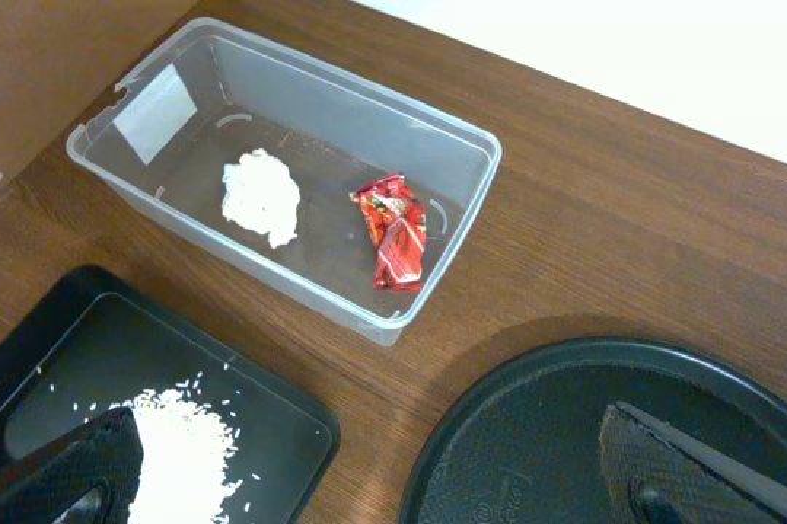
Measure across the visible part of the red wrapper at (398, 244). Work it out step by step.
True size ≈ 10.9 cm
Endpoints: (382, 179), (410, 291)
Apparent size = √((410 − 382)² + (291 − 179)²) = 115 px
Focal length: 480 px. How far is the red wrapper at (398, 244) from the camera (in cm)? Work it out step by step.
Distance = focal length × true size ÷ apparent size = 480 × 10.9 ÷ 115 = 45.5 cm
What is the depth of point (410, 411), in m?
0.39
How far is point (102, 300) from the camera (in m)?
0.42
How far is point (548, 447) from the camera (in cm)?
36.8
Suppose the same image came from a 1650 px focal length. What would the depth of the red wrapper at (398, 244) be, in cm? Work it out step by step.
Distance = focal length × true size ÷ apparent size = 1650 × 10.9 ÷ 115 = 156.4 cm
